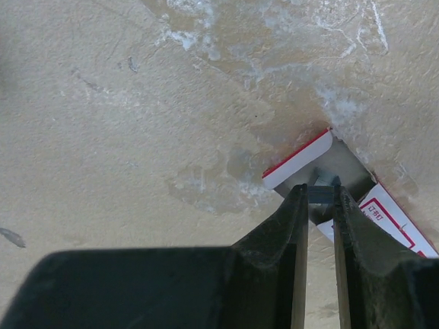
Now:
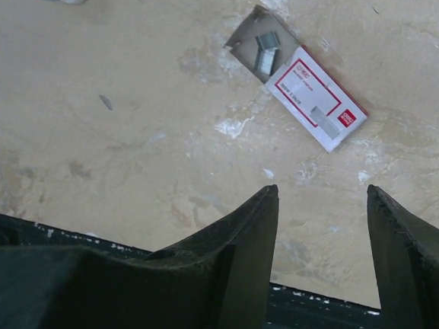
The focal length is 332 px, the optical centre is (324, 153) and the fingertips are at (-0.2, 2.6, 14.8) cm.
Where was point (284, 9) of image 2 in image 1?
[356, 126]
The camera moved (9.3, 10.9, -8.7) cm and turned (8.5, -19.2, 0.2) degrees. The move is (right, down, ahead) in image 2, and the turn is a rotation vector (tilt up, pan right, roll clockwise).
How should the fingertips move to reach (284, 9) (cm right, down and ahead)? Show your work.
Match in image 1: (356, 126)
Lens distortion: small
Without the rotation = (356, 126) rotated by (-8.5, 19.2, -0.2) degrees = (477, 175)
Parallax in x = 477 - 284 = 193 px
Pixels from centre = 477 - 324 = 153 px
Depth = (focal length * move right - pixels from centre * move ahead) / parallax = (332 * 9.3 - 153 * (-8.7)) / 193 = (3087.6 - (-1331.1)) / 193 = 4418.7 / 193 = 22.9 cm
Right of the camera = (x - centre x) * depth / focal length = (284 - 324) * 22.9 / 332 = -2.8 cm
Down from the camera = (y - centre y) * depth / focal length = (9 - 153) * 22.9 / 332 = -9.9 cm
From the fingertips = (right, down, depth) - fingertips = (-2.8, -9.9, 22.9) - (-0.2, 2.6, 14.8) = (-2.6, -12.5, 8.1) cm
Is that point where the fingertips would close? no
